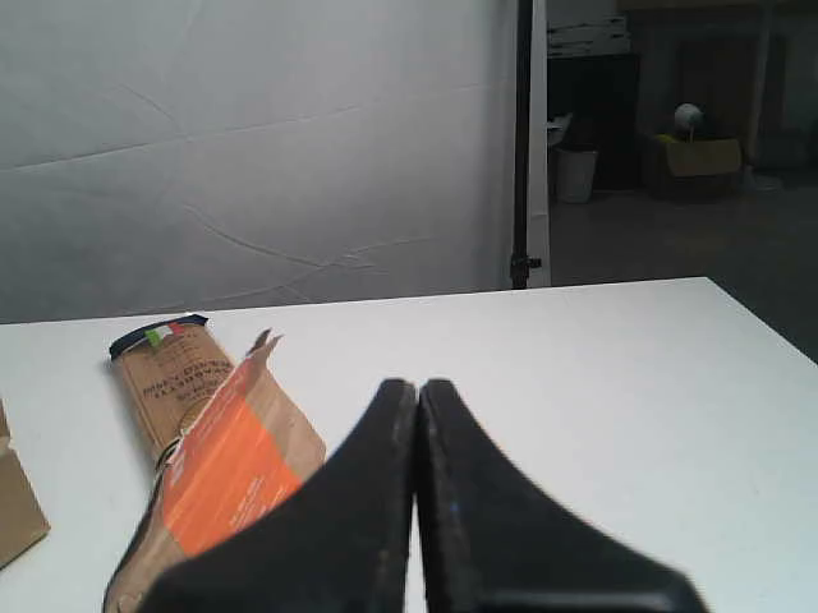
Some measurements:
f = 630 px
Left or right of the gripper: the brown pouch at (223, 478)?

Left

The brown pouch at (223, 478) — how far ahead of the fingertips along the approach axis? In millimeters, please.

77 millimeters

